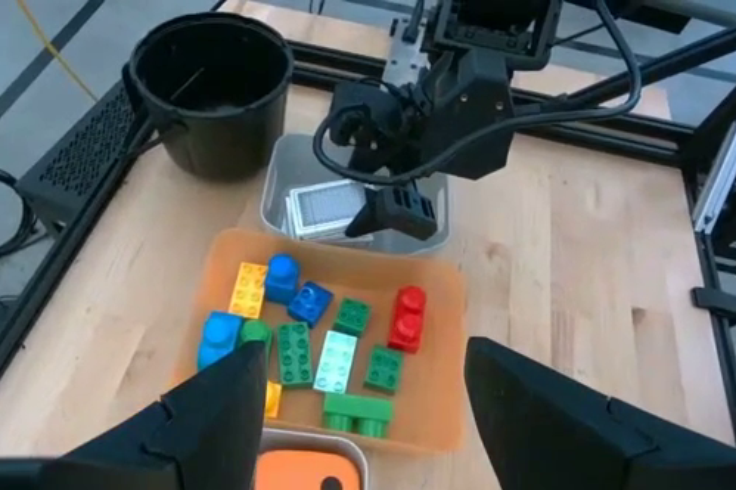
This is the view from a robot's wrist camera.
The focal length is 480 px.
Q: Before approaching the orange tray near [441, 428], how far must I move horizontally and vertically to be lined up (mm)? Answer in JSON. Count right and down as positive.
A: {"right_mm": 107, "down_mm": 246}
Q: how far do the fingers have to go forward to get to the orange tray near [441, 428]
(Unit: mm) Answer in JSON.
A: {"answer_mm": 286}
